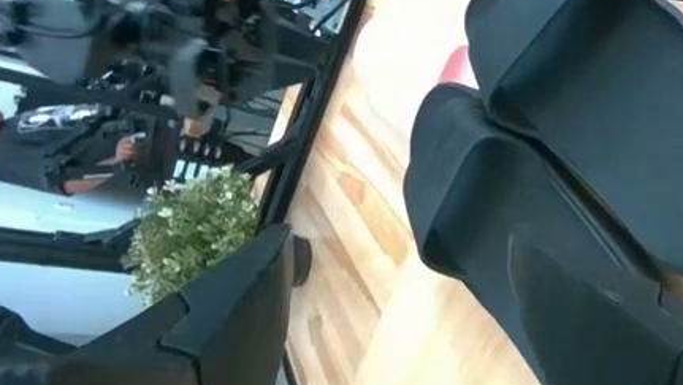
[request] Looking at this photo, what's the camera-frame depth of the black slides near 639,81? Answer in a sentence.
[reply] The depth is 0.220 meters.
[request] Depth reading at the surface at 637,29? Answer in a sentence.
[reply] I'd estimate 0.221 meters.
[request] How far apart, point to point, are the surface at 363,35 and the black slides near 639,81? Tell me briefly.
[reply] Close to 0.476 meters.
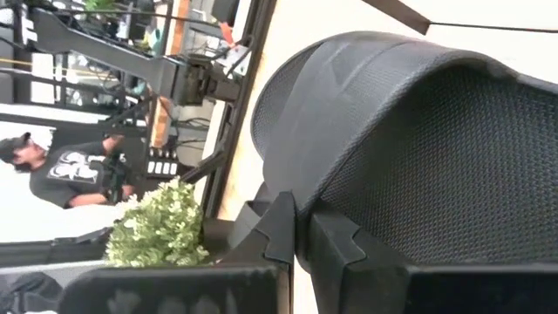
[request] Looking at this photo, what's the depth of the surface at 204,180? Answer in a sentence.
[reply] The depth is 0.675 meters.
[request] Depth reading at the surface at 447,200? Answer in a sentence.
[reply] I'd estimate 0.112 meters.
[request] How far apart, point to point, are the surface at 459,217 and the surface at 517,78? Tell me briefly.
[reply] Close to 0.054 meters.
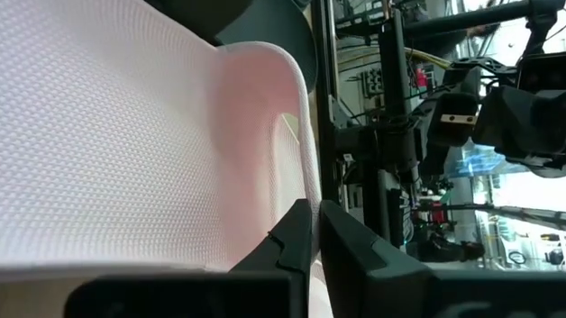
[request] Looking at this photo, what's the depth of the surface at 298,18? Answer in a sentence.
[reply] The depth is 0.208 meters.
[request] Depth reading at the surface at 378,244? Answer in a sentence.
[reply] I'd estimate 0.070 meters.
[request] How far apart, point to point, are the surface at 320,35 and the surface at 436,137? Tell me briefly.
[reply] Close to 0.293 meters.
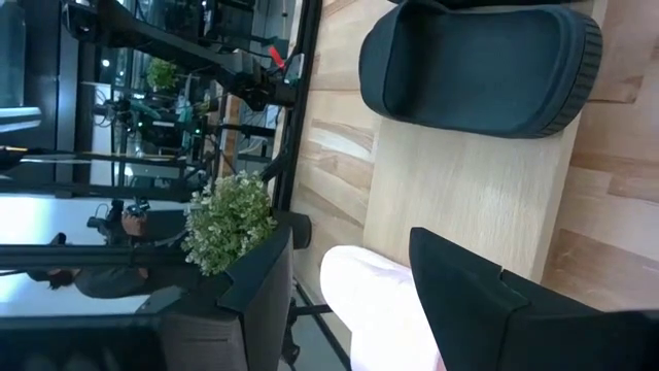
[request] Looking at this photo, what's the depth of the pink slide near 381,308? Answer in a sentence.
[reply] The depth is 0.241 meters.
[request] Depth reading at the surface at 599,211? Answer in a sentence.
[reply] I'd estimate 0.215 meters.
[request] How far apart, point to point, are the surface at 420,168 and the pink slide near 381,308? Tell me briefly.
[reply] Close to 0.135 meters.
